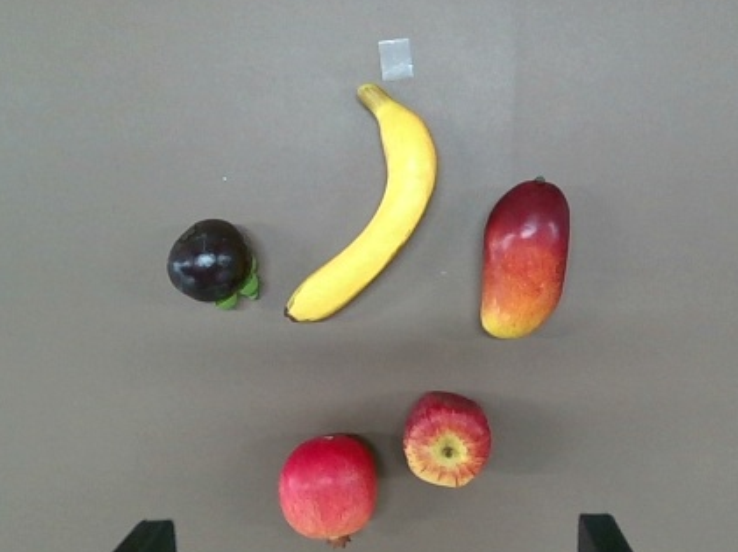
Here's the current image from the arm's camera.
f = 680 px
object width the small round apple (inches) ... 2.5
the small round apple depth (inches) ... 19.7
